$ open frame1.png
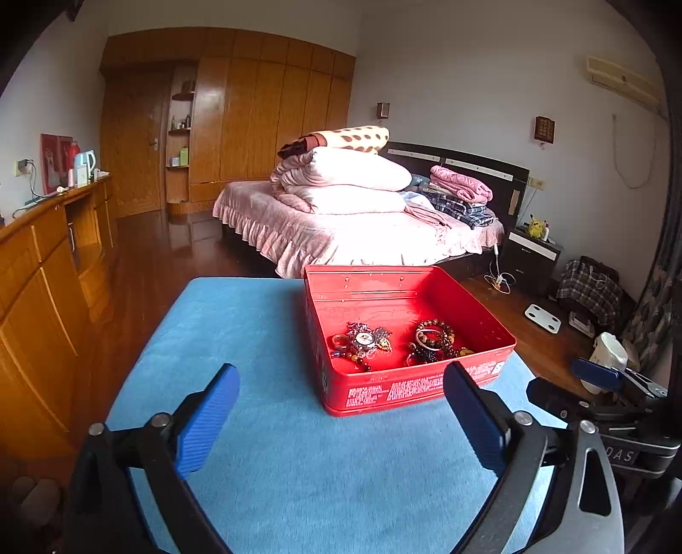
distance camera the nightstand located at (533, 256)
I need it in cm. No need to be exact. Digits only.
167
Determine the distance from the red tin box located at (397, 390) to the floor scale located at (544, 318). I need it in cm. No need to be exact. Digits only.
186
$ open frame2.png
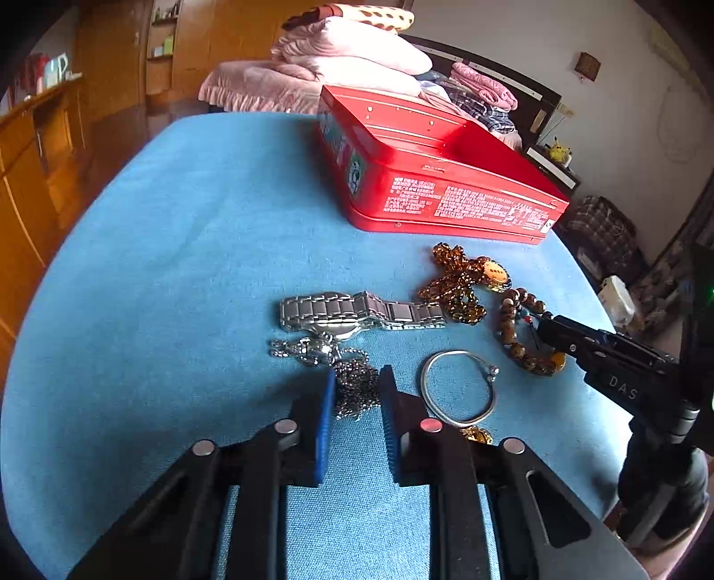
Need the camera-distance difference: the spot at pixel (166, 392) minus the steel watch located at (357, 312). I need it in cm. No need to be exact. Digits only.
-4
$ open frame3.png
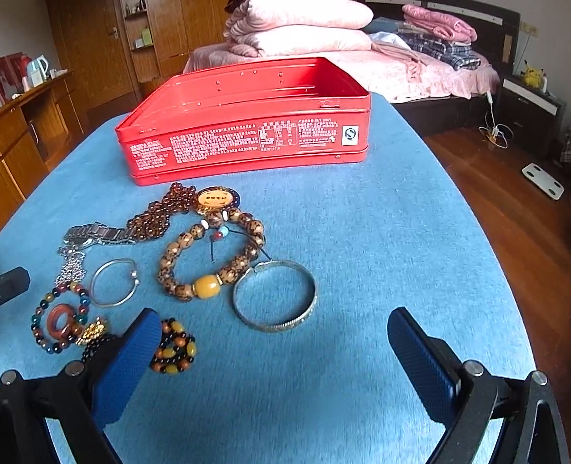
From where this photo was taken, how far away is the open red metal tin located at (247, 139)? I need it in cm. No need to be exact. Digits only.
24
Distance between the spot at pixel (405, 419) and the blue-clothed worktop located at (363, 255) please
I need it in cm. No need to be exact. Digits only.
11
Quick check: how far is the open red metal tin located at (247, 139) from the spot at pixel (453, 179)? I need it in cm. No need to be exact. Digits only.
122
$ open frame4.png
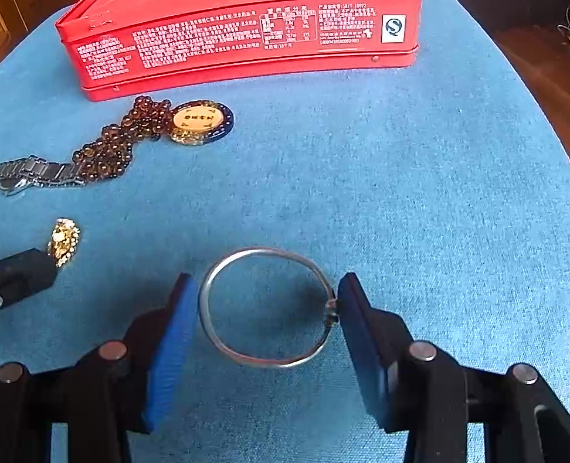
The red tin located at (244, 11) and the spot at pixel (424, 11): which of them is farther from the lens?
spot at pixel (424, 11)
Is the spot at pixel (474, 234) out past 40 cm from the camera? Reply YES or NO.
NO
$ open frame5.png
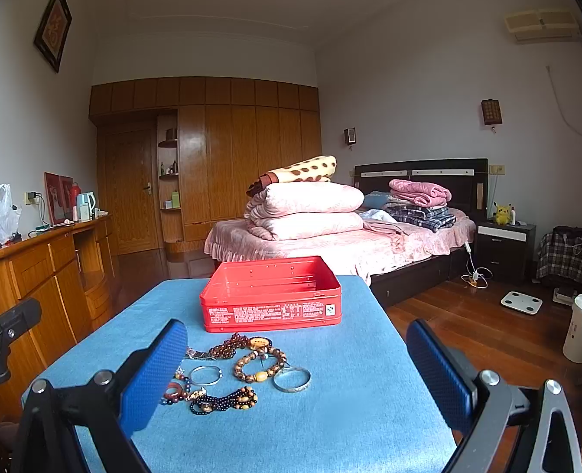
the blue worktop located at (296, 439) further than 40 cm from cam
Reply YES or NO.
NO
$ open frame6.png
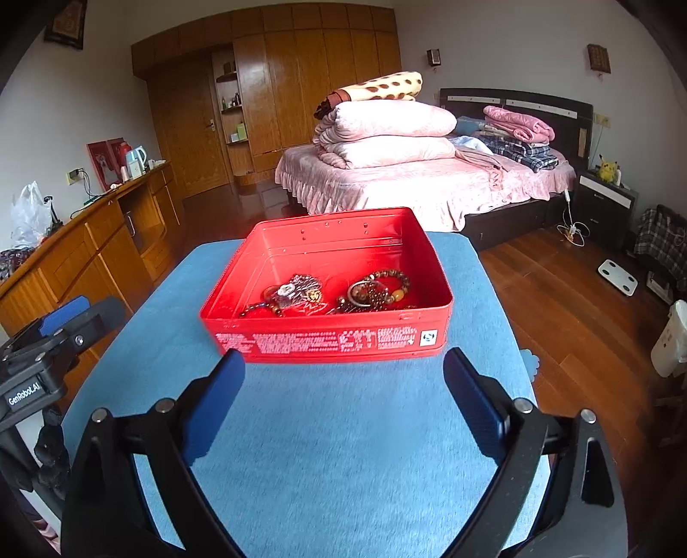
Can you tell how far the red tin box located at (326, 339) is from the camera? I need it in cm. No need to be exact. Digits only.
24
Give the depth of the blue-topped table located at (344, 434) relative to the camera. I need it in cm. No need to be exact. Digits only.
20
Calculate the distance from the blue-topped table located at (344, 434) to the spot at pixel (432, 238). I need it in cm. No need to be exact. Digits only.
36
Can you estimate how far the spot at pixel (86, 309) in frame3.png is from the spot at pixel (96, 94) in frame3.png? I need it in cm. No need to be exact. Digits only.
406
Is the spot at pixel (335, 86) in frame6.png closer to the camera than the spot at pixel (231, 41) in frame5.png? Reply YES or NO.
YES
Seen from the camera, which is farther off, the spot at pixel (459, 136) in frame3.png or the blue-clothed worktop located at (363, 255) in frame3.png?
spot at pixel (459, 136) in frame3.png
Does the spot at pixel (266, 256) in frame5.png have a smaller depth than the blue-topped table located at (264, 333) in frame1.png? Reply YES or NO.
NO
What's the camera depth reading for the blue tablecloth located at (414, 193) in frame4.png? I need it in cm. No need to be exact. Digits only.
16
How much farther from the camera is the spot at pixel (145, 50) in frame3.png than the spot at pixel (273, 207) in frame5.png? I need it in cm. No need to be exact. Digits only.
111
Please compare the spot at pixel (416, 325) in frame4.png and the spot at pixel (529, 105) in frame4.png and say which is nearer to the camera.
spot at pixel (416, 325) in frame4.png
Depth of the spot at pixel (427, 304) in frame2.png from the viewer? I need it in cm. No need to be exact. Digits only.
16
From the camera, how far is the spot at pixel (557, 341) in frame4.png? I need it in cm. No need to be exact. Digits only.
11
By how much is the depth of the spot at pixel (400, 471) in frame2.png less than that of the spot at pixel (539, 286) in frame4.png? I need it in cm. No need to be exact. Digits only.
6
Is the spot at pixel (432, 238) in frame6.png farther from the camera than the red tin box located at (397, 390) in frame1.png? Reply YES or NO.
YES
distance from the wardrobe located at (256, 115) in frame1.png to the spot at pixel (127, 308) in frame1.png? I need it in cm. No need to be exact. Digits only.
283
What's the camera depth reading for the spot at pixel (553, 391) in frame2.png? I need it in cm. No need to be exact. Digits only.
15
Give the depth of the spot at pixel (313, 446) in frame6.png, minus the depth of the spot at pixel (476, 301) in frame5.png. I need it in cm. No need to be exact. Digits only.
-127
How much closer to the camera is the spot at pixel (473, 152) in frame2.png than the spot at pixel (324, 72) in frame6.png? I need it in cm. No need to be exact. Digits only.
228
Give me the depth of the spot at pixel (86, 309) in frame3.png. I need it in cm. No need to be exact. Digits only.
15
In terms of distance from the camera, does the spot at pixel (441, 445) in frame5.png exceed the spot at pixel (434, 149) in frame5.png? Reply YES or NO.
NO
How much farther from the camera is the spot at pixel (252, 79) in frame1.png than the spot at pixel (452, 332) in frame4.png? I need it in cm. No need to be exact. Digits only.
224
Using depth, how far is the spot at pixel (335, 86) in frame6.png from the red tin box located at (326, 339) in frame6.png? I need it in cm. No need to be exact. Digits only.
367
